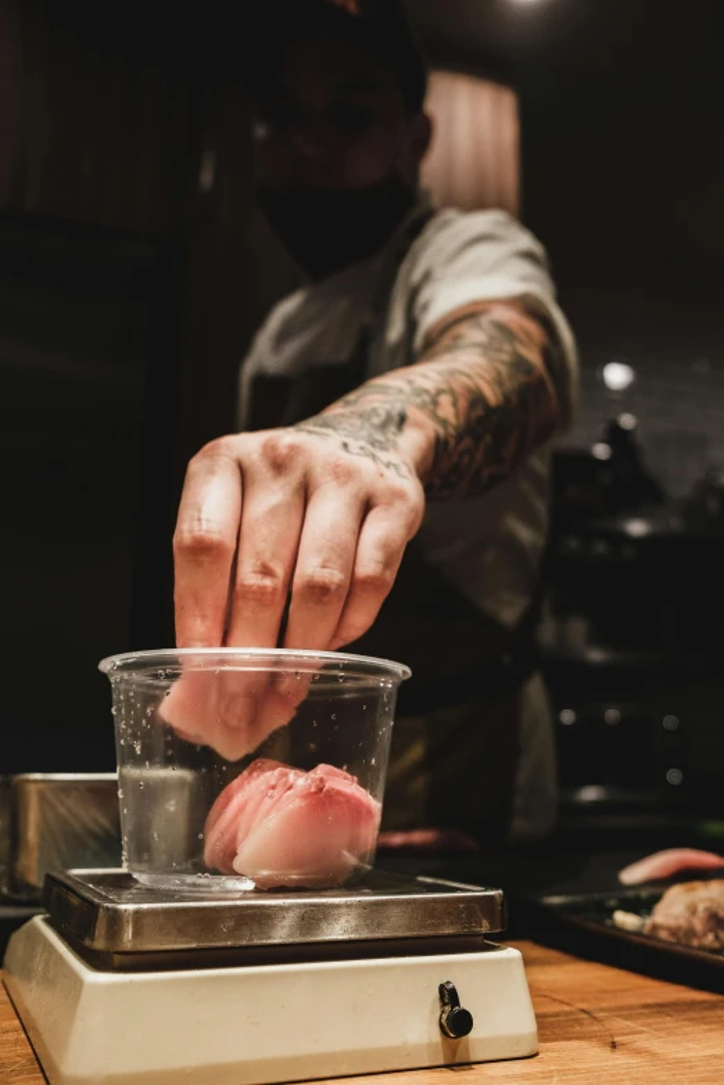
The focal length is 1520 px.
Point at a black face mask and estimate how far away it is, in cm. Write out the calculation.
Pixel: (336, 222)
Endpoints: (275, 230), (411, 207)
Apparent size = sqrt((411 - 275)^2 + (230 - 207)^2) = 138 px
Real size ≈ 15.8 cm
Depth = focal length * real size / apparent size = 1520 * 15.8 / 138 = 174.0 cm
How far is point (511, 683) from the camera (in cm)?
170.5
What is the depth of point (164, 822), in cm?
95.1
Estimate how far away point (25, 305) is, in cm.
142.7
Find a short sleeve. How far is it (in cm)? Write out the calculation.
Pixel: (481, 272)
Endpoints: (411, 252), (555, 295)
Apparent size = sqrt((555 - 411)^2 + (295 - 252)^2) = 150 px
Real size ≈ 15.9 cm
Depth = focal length * real size / apparent size = 1520 * 15.9 / 150 = 161.1 cm
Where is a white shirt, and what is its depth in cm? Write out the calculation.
Pixel: (398, 333)
Endpoints: (390, 241), (548, 803)
Apparent size = sqrt((548 - 390)^2 + (803 - 241)^2) = 584 px
Real size ≈ 64.9 cm
Depth = focal length * real size / apparent size = 1520 * 64.9 / 584 = 168.9 cm
